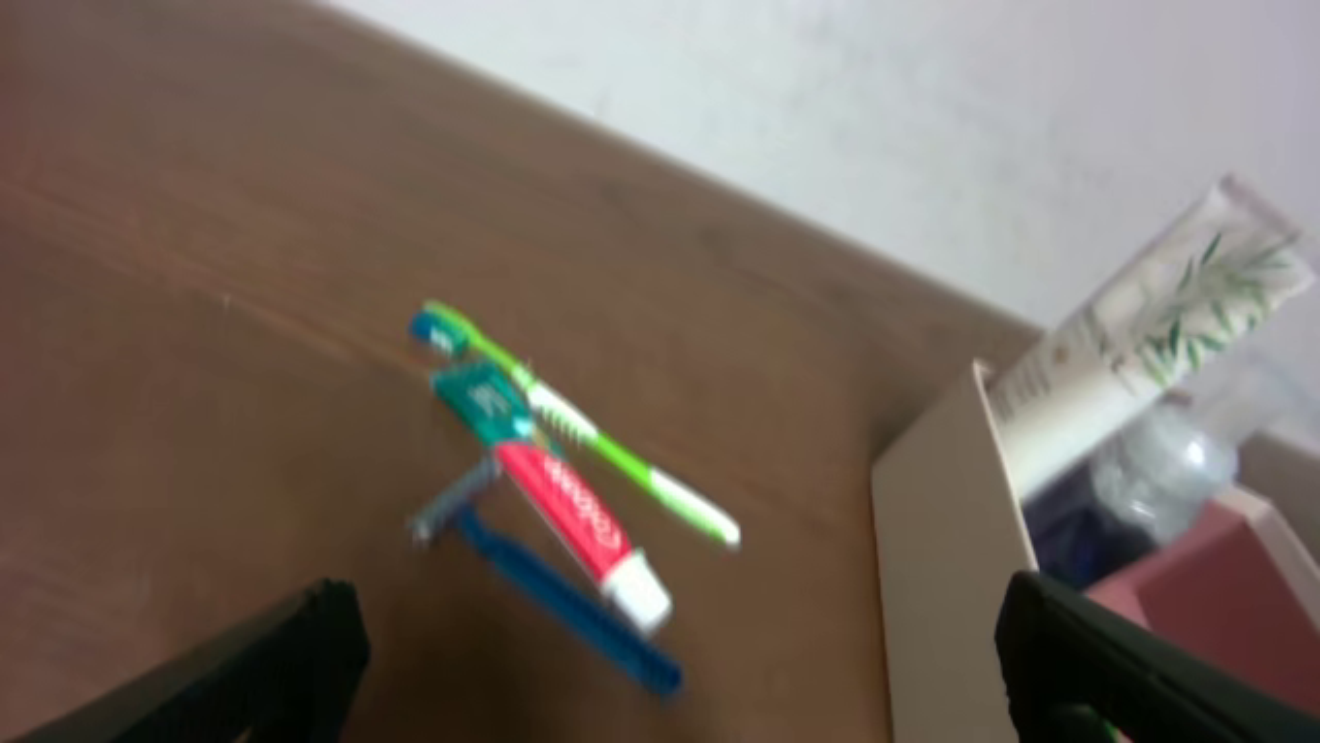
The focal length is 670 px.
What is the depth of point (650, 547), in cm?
29.1
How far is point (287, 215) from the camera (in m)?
0.347
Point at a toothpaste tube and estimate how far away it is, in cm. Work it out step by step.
Pixel: (551, 486)
Endpoints: (518, 442), (661, 621)
Size in the image = √((661 − 518)² + (621 − 442)²) = 229 px
Physical size ≈ 9.3 cm
Depth = focal length × physical size ÷ size in the image = 670 × 9.3 ÷ 229 = 27.2 cm
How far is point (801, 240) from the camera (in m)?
0.573
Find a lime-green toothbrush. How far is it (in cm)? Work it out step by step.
Pixel: (442, 327)
Endpoints: (421, 313), (739, 531)
Size in the image = √((739 − 421)² + (531 − 313)²) = 386 px
Physical size ≈ 18.4 cm
Depth = focal length × physical size ÷ size in the image = 670 × 18.4 ÷ 386 = 31.9 cm
